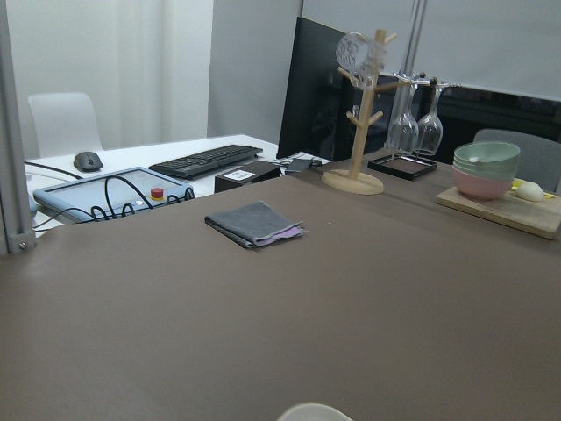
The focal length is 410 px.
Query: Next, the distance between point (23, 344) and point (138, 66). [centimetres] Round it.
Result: ~241 centimetres
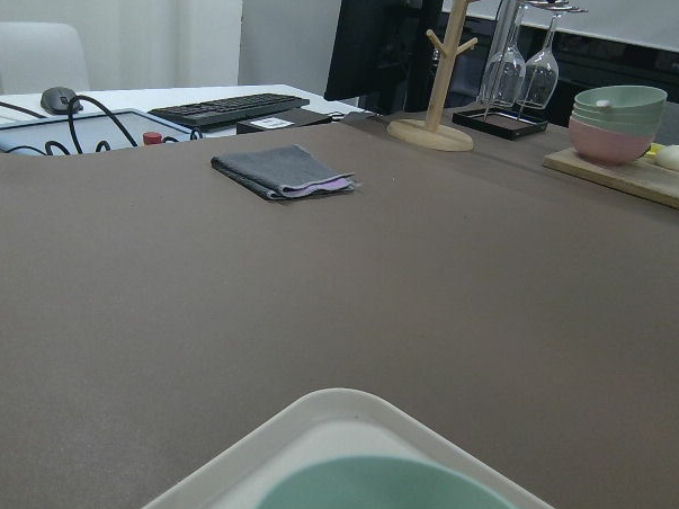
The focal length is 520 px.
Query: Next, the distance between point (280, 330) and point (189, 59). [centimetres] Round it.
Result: ~237 centimetres
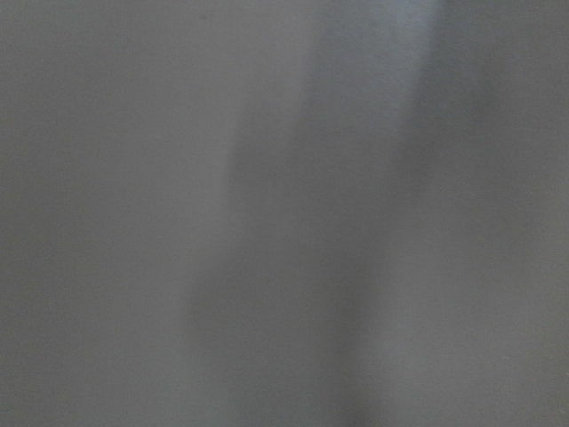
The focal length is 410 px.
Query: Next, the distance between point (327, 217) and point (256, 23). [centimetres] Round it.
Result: ~15 centimetres
